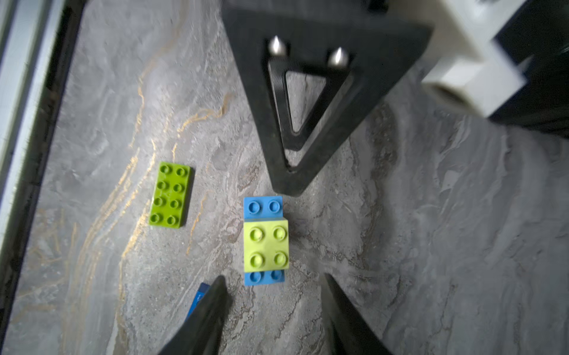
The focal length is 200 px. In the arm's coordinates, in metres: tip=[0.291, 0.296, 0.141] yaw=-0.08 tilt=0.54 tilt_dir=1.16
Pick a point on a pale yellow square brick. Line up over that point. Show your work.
Pale yellow square brick: pixel (265, 247)
Going straight down, the gripper lands at: (264, 254)
Gap right in the image ≈ 0.002 m
Gap up in the image ≈ 0.004 m
Image right, in the arm's axes = (cos(yaw), sin(yaw)) = (cos(-0.08), sin(-0.08)) = (0.997, -0.080)
Image up, in the arm's axes = (-sin(yaw), cos(yaw)) = (0.080, 0.997)
Move = gap right × image right + gap up × image up = 0.002 × (0.997, -0.080) + 0.004 × (0.080, 0.997) = (0.002, 0.004) m
New position = tip + move = (0.291, 0.296) + (0.002, 0.004) = (0.293, 0.300) m
Length of the move = √(0.002² + 0.004²) = 0.004 m
Lined up already (within 0.02 m)? 0.004 < 0.02, so yes
